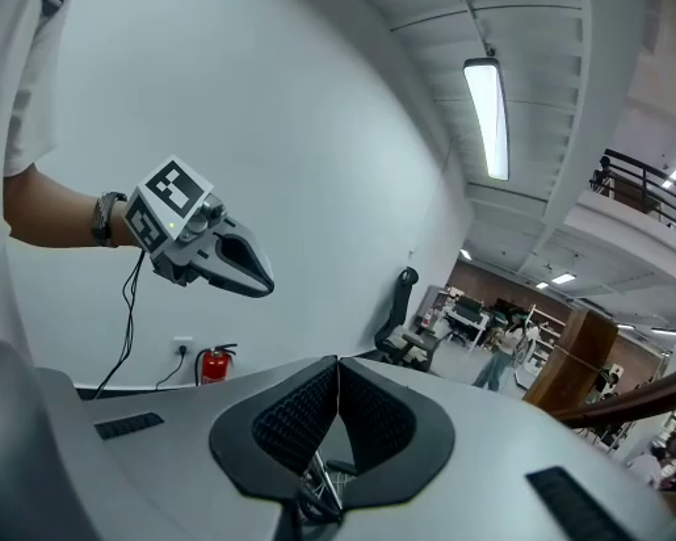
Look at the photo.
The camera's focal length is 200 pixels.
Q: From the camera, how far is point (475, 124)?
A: approximately 1.25 m
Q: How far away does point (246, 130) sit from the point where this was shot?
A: approximately 0.64 m
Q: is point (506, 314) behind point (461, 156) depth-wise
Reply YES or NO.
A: YES
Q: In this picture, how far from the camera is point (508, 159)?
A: approximately 1.08 m
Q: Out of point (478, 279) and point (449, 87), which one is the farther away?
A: point (478, 279)
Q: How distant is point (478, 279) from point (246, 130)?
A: approximately 6.91 m
